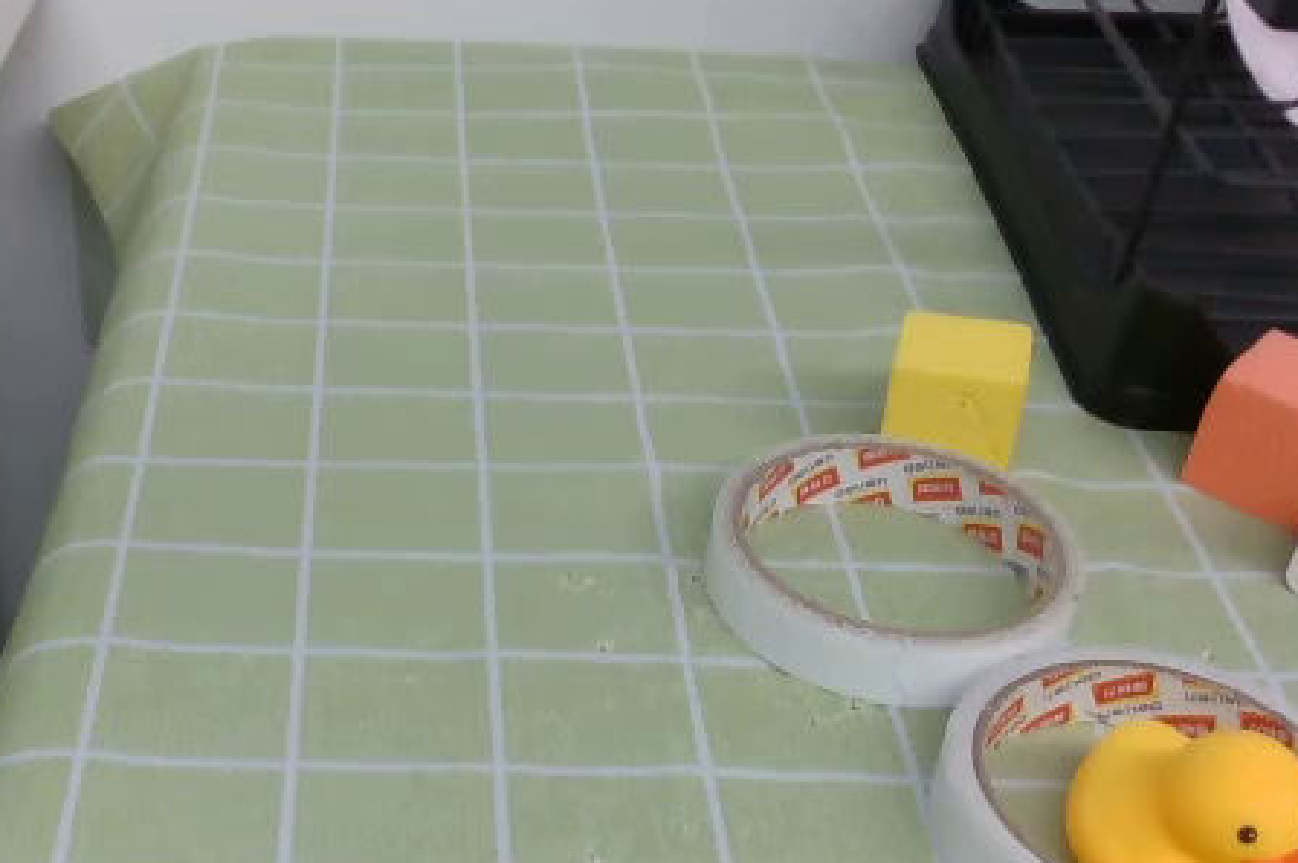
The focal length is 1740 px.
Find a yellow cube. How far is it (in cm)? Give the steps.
Pixel: (957, 383)
Edges: (890, 371), (1027, 399)
Apparent span = √((1027 − 890)² + (399 − 371)²) = 140 px
True span ≈ 3.6 cm
Distance from the camera = focal length × true span ÷ apparent span = 1740 × 3.6 ÷ 140 = 44.7 cm
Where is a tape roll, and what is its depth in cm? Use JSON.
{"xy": [1029, 849], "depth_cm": 36.9}
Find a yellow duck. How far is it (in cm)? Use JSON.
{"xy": [1189, 829], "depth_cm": 36.2}
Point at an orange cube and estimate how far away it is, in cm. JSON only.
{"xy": [1273, 430], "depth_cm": 48.1}
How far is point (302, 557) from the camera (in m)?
0.47
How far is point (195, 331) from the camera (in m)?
0.55
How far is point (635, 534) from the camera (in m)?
0.48
